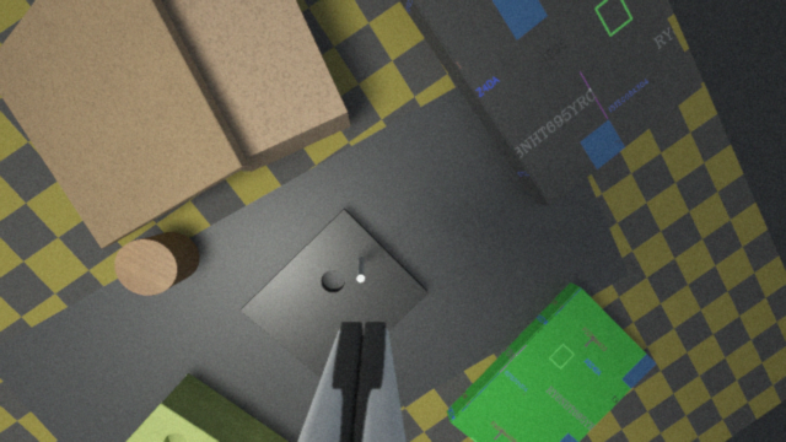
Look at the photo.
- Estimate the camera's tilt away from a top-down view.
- 10°.
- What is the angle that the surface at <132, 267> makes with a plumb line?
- 90°.
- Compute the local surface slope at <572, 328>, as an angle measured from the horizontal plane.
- 0°.
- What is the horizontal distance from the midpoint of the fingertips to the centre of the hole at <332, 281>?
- 0.041 meters.
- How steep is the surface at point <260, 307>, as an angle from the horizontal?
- 0°.
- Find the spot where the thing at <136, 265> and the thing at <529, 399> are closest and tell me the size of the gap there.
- 0.268 meters.
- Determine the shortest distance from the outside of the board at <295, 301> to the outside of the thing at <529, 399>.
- 0.103 meters.
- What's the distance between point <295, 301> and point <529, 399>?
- 0.241 meters.
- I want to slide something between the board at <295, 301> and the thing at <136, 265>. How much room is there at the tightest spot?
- 0.050 meters.
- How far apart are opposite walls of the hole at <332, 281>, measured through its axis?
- 0.021 meters.
